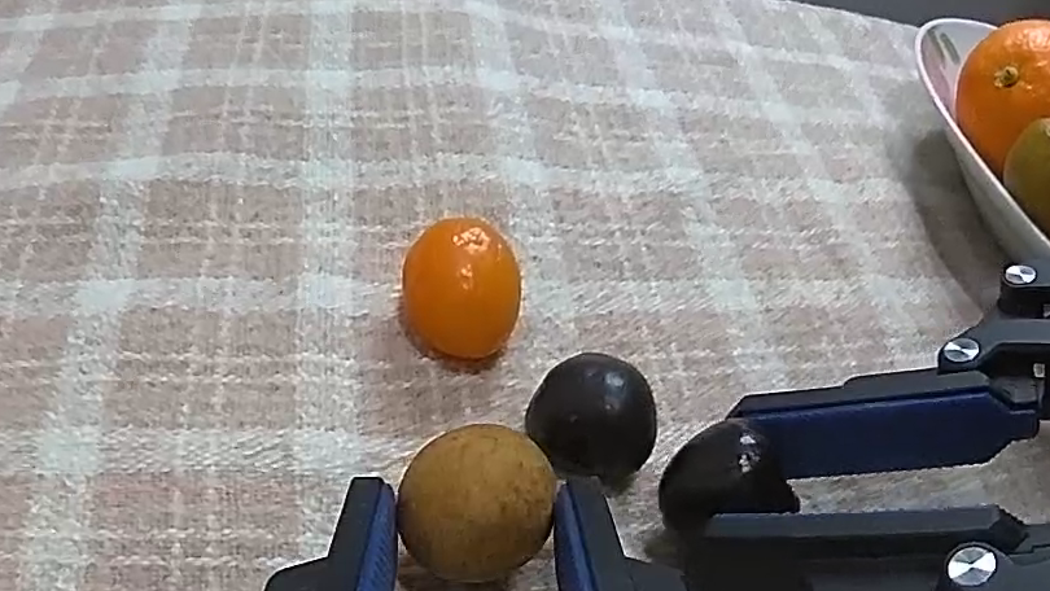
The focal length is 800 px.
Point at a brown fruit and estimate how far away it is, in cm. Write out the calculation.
Location: (480, 485)
Edges: (477, 425), (477, 581)
Span in the image = 581 − 425 = 156 px
Physical span ≈ 2.5 cm
Depth = focal length × physical span ÷ span in the image = 800 × 2.5 ÷ 156 = 12.8 cm
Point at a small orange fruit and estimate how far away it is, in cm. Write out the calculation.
Location: (459, 303)
Edges: (460, 217), (460, 359)
Span in the image = 359 − 217 = 142 px
Physical span ≈ 2.9 cm
Depth = focal length × physical span ÷ span in the image = 800 × 2.9 ÷ 142 = 16.3 cm
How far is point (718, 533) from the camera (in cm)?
12.1
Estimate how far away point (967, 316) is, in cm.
20.2
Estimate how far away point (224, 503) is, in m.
0.132
